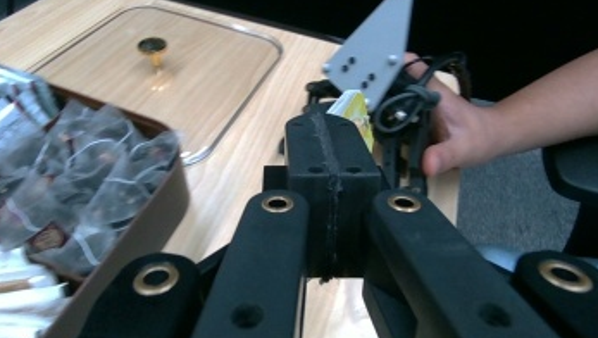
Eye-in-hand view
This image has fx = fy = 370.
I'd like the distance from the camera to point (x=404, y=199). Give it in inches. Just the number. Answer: 3.2
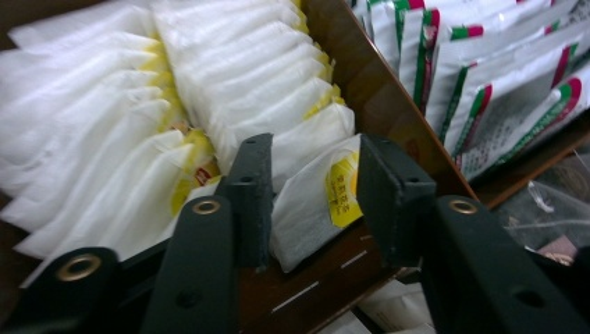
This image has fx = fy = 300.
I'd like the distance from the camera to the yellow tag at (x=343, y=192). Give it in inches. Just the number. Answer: 4.5
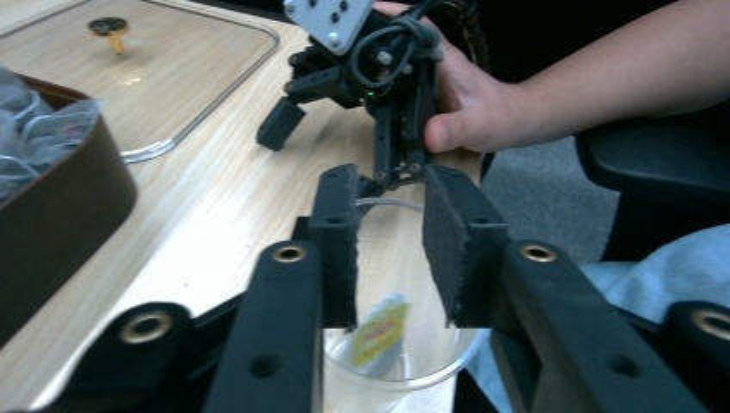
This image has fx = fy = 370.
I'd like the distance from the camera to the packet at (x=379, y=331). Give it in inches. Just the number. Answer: 8.1
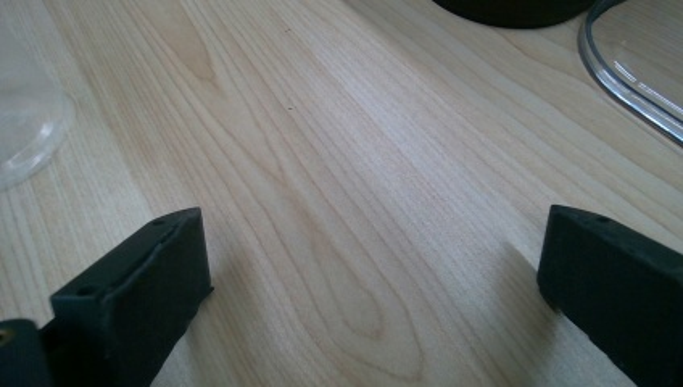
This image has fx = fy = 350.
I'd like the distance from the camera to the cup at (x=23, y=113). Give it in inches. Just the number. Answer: 4.8
